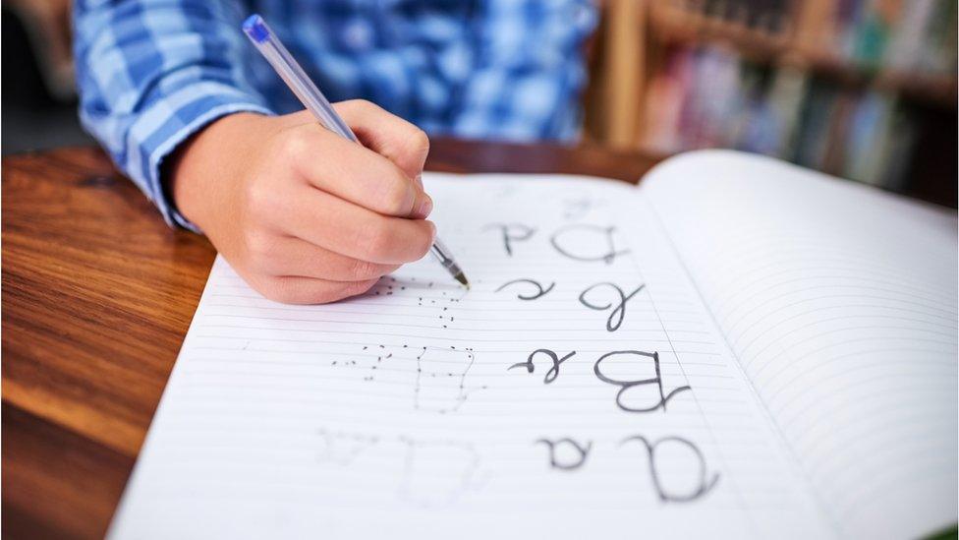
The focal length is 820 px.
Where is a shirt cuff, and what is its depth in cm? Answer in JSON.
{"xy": [179, 129], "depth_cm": 36.4}
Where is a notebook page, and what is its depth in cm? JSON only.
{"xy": [475, 396], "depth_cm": 28.2}
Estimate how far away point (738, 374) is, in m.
0.305
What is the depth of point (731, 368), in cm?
30.7
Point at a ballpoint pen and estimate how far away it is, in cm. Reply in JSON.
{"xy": [321, 107], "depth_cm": 29.4}
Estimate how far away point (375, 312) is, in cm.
31.8
